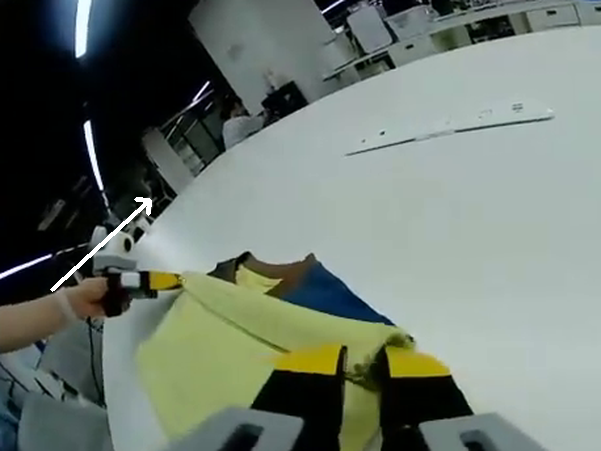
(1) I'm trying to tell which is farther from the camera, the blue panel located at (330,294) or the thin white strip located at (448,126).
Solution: the thin white strip
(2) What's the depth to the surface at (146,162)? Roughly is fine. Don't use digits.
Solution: five thousand ninety-eight millimetres
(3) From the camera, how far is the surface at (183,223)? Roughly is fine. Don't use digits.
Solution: eight hundred thirteen millimetres
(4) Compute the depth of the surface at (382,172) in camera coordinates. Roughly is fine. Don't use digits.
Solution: three hundred five millimetres
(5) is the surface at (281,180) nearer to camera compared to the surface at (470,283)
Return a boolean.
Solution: false
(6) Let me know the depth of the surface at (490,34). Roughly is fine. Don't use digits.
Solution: two thousand seven hundred fifteen millimetres
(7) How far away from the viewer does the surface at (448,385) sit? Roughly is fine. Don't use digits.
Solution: sixty-seven millimetres
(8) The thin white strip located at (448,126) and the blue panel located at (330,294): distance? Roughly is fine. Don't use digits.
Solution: two hundred fifty millimetres
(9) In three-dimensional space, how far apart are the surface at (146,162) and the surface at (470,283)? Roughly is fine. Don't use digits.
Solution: six thousand one hundred forty-three millimetres
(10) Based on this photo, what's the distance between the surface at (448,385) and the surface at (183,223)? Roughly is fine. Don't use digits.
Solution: eight hundred fifty-four millimetres
